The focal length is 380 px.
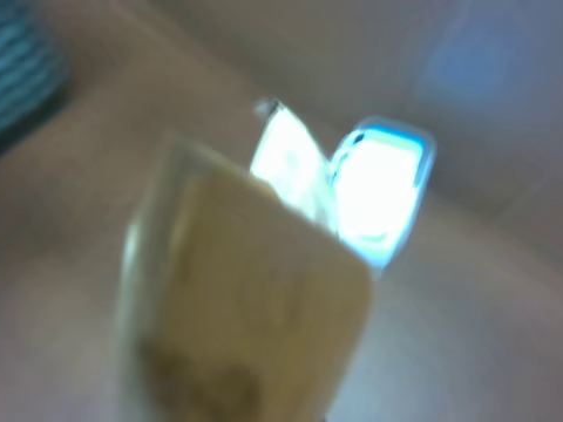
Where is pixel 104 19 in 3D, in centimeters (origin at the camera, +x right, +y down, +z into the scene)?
(-30.5, -33.2, 62.6)

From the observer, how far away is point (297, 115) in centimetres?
54.3

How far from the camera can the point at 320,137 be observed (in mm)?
519

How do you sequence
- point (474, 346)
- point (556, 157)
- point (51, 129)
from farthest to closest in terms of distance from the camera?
point (51, 129) → point (474, 346) → point (556, 157)

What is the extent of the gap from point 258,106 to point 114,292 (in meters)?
0.316

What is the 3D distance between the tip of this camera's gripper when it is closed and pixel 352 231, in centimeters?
30.3

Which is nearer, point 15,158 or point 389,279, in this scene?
point 389,279

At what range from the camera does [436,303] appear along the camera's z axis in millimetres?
420

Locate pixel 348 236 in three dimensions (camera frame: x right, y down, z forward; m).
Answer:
(0.066, 0.025, 0.387)

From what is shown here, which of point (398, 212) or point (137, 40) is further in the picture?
point (137, 40)

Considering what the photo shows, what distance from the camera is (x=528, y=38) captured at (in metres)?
0.303

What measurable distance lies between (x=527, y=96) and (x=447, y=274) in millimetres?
196

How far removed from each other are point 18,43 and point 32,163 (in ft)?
0.490

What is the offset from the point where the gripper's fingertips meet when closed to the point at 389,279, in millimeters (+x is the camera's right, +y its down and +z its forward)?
(127, 41, 335)

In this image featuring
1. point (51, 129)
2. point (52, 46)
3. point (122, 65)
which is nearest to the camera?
point (52, 46)

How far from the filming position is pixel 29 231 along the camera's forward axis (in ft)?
1.415

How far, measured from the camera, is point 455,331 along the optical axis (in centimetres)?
40.7

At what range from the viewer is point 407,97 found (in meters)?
0.412

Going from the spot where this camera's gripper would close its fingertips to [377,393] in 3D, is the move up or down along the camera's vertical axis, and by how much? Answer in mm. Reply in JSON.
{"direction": "down", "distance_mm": 141}

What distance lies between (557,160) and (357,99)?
0.674 ft

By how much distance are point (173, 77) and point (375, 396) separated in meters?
0.496

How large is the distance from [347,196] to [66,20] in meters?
0.586

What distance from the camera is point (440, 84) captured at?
37.8 cm

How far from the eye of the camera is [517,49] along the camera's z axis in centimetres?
31.3

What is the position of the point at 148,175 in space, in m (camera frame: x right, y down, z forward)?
(-0.172, -0.046, 0.478)

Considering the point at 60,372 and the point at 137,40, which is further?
the point at 137,40

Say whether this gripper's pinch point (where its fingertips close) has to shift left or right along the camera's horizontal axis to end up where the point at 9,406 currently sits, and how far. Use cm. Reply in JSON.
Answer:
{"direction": "left", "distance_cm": 25.4}
